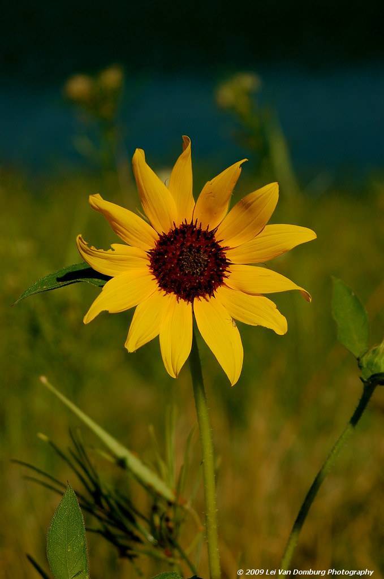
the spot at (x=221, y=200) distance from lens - 271 millimetres
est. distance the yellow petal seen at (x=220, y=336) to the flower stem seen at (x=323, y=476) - 54 millimetres
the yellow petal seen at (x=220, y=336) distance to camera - 264 millimetres
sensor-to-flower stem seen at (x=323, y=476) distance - 257 millimetres
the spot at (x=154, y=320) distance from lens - 265 millimetres
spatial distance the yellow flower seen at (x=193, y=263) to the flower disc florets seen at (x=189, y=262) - 2 millimetres
